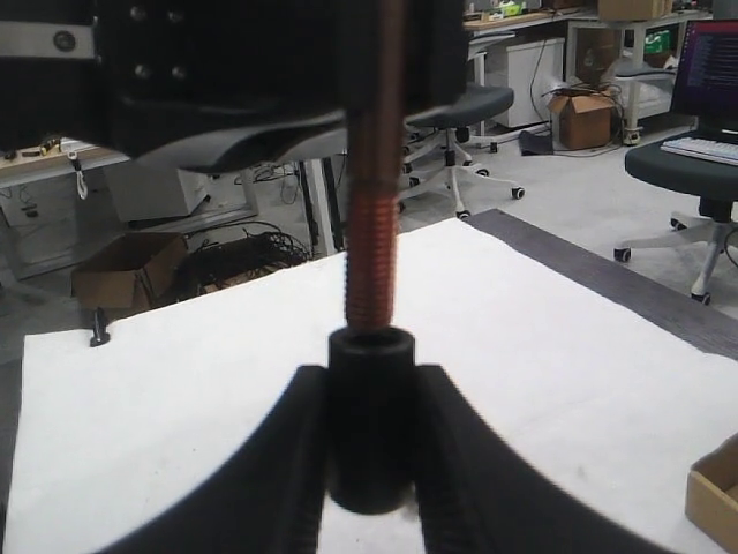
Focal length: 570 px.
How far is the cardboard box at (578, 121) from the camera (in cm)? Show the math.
Physical size ≈ 30.1 cm
Edge pixels: (555, 121), (610, 121)
Size in the image = 610 − 555 = 55 px
Distance from the camera = focal length × physical size / size in the image = 570 × 30.1 / 55 = 311.9 cm
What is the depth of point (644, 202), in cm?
253.9
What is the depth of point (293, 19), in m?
0.099
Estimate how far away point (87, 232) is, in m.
3.114
